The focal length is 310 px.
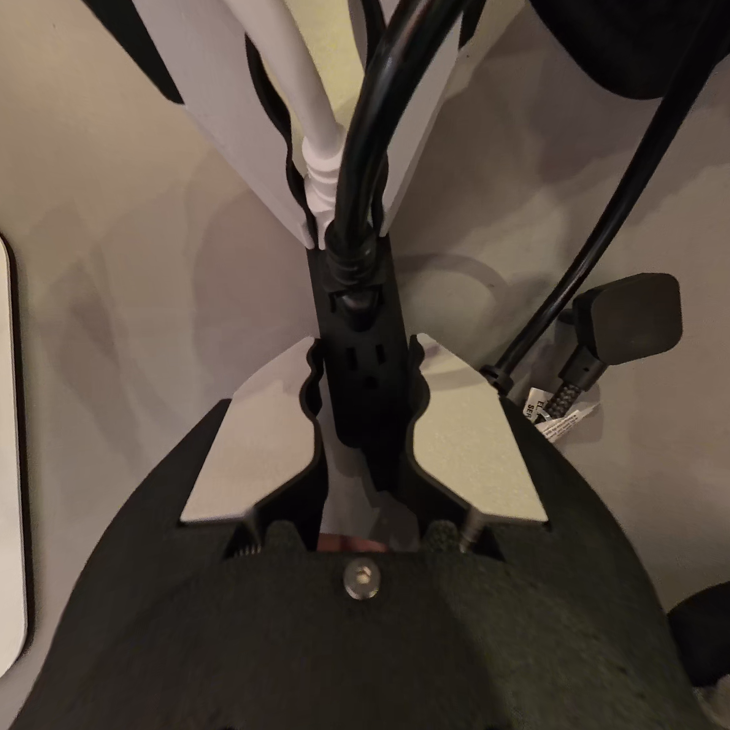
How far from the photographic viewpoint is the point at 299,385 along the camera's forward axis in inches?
3.79

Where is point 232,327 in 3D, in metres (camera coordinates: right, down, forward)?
(-0.068, -0.019, 0.157)

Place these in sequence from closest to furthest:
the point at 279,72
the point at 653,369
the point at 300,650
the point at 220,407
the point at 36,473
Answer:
1. the point at 300,650
2. the point at 279,72
3. the point at 220,407
4. the point at 36,473
5. the point at 653,369

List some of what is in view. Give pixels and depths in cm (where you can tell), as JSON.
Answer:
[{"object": "thinner black cord", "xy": [580, 274]}, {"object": "flat black angled plug", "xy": [628, 316], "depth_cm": 12.5}, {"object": "narrow black power strip", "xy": [365, 379], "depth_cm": 13.6}]

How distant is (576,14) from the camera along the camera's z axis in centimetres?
16.3

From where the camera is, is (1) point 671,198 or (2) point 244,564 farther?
(1) point 671,198

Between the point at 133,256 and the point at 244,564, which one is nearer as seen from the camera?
the point at 244,564

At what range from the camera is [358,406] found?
0.447ft

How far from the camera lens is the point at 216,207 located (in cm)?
15.9

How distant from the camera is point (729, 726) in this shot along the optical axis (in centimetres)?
13.7

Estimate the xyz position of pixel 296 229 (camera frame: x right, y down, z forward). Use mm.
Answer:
(-26, -52, 117)

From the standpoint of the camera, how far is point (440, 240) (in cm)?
16.6

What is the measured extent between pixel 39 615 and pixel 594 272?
33.2 cm

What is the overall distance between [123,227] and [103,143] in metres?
0.044

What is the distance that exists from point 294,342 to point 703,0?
0.277 m

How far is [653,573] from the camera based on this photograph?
0.166m

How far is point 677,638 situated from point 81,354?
1.106 feet

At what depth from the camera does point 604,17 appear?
160mm
